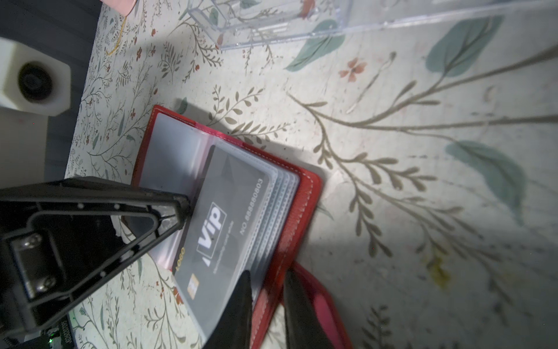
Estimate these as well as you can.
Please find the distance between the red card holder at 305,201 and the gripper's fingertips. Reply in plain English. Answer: From the end effector fingertips to the red card holder at 305,201 it is 0.041 meters.
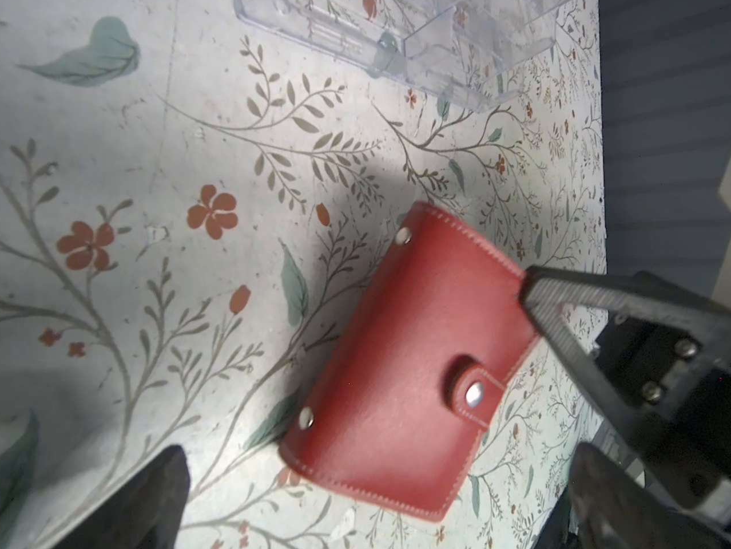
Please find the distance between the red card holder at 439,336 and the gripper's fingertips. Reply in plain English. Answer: From the end effector fingertips to the red card holder at 439,336 it is 0.054 meters.
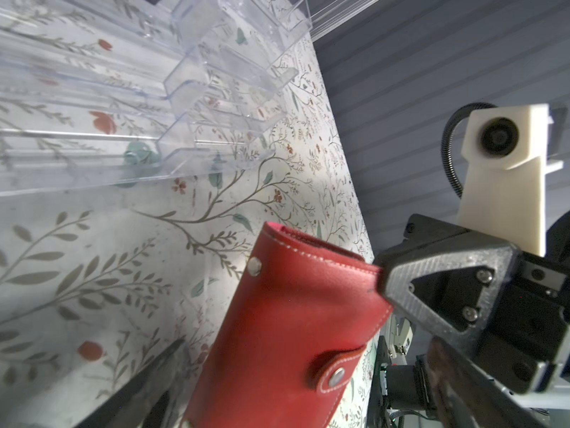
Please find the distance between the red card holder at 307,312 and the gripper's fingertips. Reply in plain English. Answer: From the end effector fingertips to the red card holder at 307,312 it is 0.013 meters.
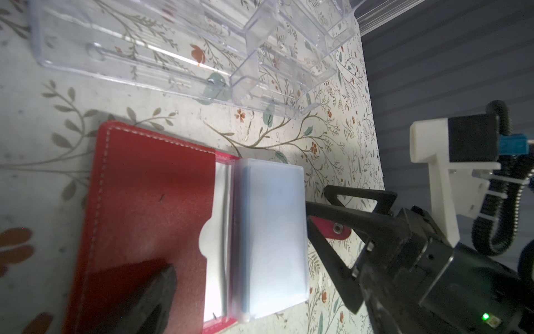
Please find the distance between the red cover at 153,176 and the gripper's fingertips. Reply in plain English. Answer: From the end effector fingertips to the red cover at 153,176 it is 0.074 meters.
